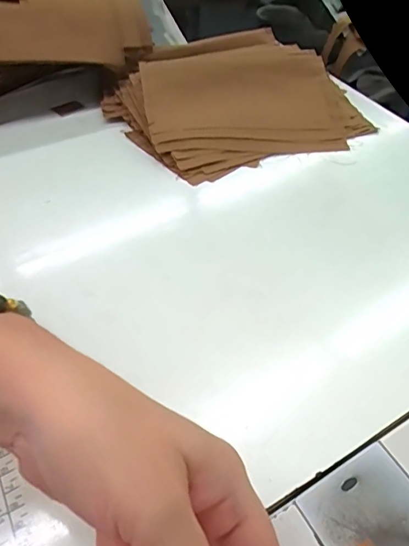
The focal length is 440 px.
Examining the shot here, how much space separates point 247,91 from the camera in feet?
1.528

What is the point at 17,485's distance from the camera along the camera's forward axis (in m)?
0.237

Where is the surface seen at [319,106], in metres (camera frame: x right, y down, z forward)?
(0.125, -0.180, 0.474)

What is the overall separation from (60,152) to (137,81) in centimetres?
11.3

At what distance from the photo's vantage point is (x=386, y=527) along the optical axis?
231 millimetres

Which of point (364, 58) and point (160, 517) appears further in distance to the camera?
point (364, 58)

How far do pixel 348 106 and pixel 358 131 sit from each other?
36 mm

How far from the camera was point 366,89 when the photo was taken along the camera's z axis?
123.5 centimetres

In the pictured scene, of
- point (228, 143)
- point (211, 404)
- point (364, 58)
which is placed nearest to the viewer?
point (228, 143)

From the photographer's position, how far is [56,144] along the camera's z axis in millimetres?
445

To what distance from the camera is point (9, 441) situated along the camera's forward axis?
174 mm

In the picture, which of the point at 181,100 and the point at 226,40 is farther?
the point at 226,40

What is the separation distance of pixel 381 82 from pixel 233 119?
3.351 ft

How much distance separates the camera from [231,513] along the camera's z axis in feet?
0.593

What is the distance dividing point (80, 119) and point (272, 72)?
8.48 inches

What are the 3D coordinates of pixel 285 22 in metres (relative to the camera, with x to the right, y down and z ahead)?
(0.326, -1.008, 1.762)

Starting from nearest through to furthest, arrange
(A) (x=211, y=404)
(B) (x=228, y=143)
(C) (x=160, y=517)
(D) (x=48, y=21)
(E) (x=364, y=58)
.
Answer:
1. (C) (x=160, y=517)
2. (B) (x=228, y=143)
3. (D) (x=48, y=21)
4. (A) (x=211, y=404)
5. (E) (x=364, y=58)

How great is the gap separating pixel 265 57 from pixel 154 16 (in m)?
0.370

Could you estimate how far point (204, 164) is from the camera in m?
0.423

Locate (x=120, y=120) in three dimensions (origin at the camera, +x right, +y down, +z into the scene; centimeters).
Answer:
(-9.0, -16.3, 46.9)

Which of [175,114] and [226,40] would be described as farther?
[226,40]

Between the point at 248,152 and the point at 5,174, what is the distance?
237 millimetres

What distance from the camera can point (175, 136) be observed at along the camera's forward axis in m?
0.435
